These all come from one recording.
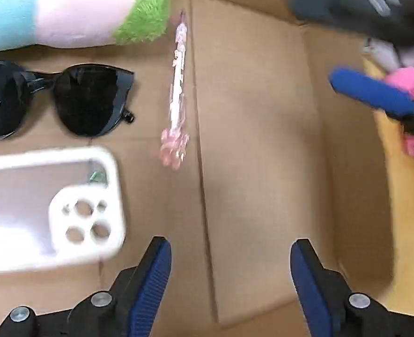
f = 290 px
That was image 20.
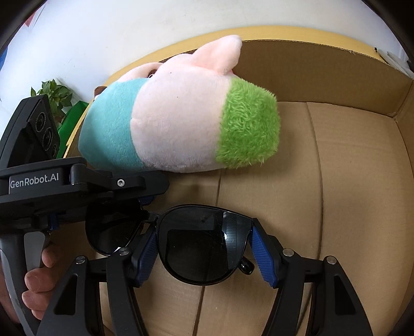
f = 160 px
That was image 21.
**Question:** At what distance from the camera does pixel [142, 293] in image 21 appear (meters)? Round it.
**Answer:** About 0.12 meters

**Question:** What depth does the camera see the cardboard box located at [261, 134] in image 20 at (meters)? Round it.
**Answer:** About 0.28 meters

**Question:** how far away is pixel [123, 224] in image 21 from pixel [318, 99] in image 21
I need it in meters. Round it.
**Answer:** About 0.23 meters

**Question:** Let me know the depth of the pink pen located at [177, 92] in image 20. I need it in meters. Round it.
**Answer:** About 0.24 meters

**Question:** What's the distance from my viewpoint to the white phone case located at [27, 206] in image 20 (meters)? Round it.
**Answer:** About 0.17 meters

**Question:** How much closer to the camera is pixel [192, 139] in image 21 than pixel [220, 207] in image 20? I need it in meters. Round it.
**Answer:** 0.16 meters

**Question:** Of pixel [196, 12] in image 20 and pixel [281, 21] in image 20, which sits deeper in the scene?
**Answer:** Pixel [281, 21] in image 20

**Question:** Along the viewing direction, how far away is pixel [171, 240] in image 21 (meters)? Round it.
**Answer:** About 0.10 meters

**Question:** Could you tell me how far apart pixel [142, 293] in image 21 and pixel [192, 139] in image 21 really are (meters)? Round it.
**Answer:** About 0.16 meters

